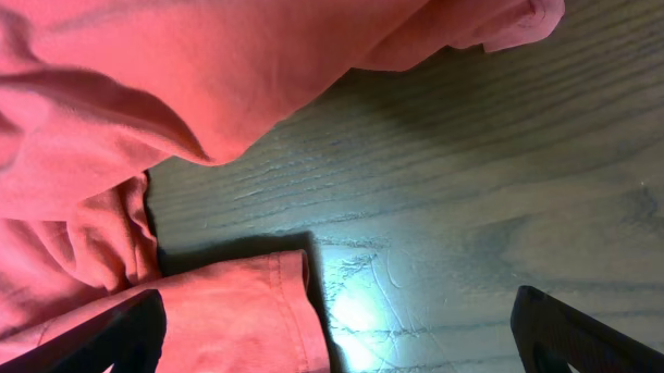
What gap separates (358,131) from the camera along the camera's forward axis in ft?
0.60

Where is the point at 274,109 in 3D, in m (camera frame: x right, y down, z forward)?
(-0.029, -0.039, 0.181)

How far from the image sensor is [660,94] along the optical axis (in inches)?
6.27

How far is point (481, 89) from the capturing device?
17.1cm

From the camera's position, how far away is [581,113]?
0.542ft

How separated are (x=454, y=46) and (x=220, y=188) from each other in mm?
142

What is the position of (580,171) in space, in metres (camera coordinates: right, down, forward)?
(0.121, -0.007, 0.169)

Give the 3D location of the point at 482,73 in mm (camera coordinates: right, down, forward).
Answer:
(73, -55, 169)

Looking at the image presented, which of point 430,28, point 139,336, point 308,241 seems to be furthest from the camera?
point 308,241

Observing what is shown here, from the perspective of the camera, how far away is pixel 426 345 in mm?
191

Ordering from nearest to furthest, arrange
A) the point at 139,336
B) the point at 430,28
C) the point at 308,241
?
the point at 139,336
the point at 430,28
the point at 308,241

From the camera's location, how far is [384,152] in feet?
0.59

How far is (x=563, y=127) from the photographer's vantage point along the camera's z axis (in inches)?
6.59

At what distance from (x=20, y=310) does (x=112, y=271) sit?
7.5cm

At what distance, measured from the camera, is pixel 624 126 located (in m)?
0.16

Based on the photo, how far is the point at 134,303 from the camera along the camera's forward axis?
3.28 inches

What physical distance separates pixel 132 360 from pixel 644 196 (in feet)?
0.71

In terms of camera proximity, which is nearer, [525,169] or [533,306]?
[533,306]

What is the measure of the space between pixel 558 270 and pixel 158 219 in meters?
0.22

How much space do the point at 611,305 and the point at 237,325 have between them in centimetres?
19.9

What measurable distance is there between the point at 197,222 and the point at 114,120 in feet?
0.23

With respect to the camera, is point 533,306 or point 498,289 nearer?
point 533,306

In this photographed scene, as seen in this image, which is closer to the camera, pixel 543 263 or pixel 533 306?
pixel 533 306
